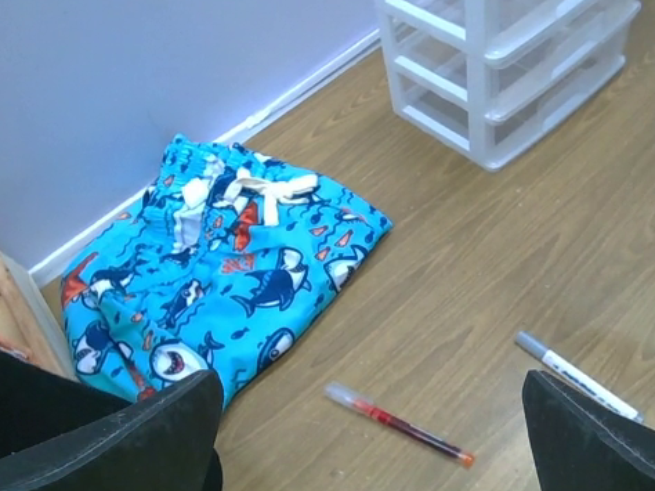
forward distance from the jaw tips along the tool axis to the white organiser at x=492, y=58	0.40 metres
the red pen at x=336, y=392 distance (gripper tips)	0.33 metres
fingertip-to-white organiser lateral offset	right by 0.09 metres
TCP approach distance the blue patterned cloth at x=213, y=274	0.28 metres
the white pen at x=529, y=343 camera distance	0.47 metres
